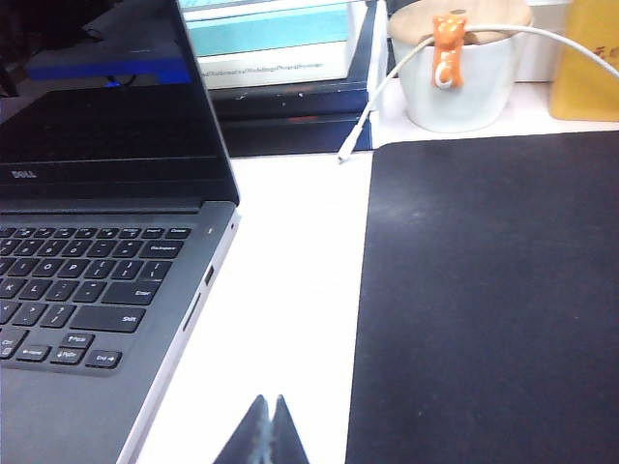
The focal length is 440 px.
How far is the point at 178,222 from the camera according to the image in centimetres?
30.1

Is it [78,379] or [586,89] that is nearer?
[78,379]

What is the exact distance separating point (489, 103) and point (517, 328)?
0.660 feet

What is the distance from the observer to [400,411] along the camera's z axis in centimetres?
19.7

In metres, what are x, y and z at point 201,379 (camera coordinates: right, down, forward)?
(-0.057, 0.075, 0.223)

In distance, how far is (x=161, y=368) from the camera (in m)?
0.22

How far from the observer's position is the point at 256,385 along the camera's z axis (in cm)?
21.6

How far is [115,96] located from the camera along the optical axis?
26.5 cm

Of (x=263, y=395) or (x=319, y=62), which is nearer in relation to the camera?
(x=263, y=395)

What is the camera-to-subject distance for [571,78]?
329 mm

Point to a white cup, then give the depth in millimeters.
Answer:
[481, 95], 339 millimeters

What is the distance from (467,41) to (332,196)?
0.14 meters

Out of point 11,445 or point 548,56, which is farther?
point 548,56

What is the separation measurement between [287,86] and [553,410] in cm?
29.2

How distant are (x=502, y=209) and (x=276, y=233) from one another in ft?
0.49

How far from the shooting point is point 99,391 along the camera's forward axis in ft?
0.70

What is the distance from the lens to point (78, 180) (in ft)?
1.05

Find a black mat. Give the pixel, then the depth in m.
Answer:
(494, 299), 0.233 m

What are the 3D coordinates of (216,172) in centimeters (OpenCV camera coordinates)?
(-6.6, -3.9, 29.5)
